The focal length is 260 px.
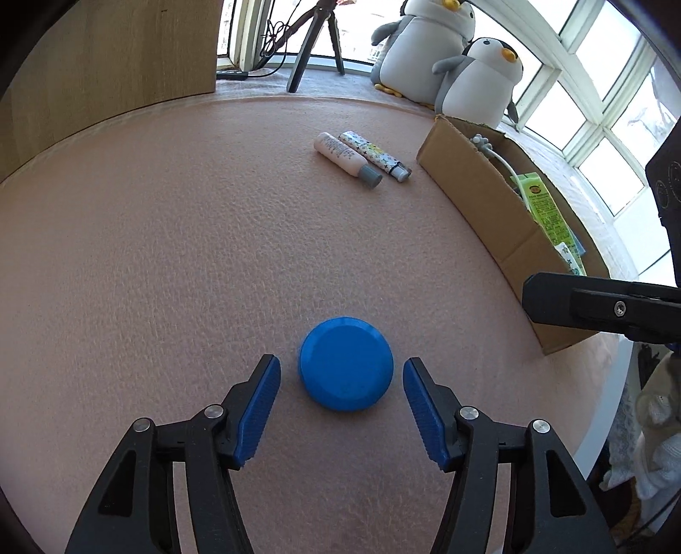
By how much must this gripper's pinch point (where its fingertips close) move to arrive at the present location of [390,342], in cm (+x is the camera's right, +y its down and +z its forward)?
(2.9, -0.4, 2.4)

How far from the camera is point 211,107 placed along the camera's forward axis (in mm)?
238

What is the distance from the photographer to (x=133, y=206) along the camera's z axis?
150mm

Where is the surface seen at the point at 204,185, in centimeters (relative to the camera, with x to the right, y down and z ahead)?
(-10.9, -8.4, 17.6)

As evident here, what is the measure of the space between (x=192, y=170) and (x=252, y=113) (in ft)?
0.408

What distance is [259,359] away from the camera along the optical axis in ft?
0.428

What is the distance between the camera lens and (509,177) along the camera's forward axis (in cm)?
30.2

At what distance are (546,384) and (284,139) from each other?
340 millimetres

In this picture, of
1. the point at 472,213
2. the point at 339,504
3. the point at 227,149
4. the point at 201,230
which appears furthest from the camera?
the point at 472,213

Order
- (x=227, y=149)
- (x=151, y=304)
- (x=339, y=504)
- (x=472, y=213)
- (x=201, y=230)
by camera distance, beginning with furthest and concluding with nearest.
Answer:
(x=472, y=213) > (x=227, y=149) > (x=201, y=230) > (x=151, y=304) > (x=339, y=504)

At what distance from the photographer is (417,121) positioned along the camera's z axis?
34.1cm

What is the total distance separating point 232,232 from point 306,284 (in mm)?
63

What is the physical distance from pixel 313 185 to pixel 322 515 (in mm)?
227

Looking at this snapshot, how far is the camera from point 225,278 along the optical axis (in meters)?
0.146

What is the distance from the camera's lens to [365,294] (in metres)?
0.165

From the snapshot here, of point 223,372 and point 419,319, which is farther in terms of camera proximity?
point 419,319

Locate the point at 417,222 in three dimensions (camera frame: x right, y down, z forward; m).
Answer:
(0.065, -0.058, 0.212)

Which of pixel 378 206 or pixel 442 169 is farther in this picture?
pixel 442 169

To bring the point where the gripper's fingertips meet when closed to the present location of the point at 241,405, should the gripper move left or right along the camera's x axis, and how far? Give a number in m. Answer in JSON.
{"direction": "left", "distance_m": 0.034}

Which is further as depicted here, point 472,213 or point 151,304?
point 472,213

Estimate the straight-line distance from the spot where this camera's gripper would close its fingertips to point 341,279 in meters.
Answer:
0.055

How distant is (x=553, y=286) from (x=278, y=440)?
5.46 inches

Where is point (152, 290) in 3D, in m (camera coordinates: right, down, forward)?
(-0.115, 0.000, 0.129)

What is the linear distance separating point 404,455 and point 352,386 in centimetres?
5.4

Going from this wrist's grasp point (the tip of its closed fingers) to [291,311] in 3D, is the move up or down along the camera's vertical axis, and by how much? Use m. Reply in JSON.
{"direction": "up", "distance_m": 0.023}

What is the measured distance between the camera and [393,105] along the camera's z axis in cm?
34.1

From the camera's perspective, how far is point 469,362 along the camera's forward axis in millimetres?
162
